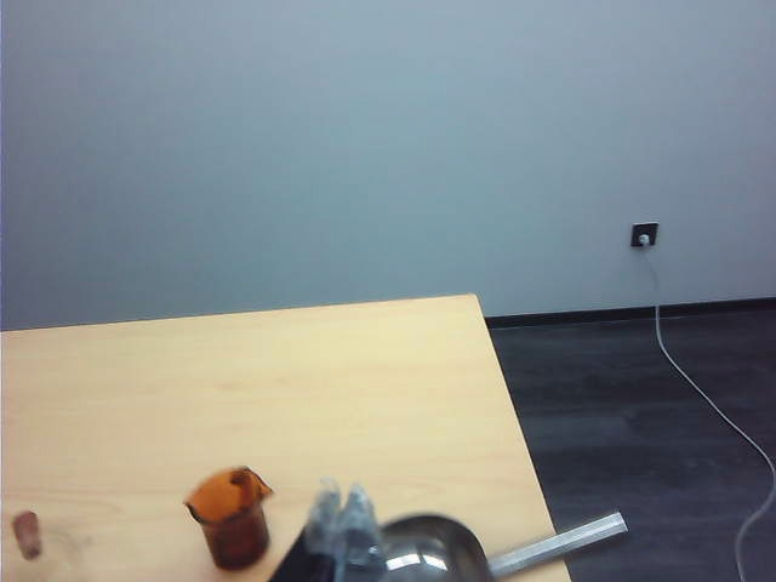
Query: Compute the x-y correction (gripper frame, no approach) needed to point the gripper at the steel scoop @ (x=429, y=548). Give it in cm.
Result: Shift 3.2 cm to the right and 31.0 cm down.
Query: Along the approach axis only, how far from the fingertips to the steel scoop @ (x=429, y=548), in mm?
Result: About 197 mm.
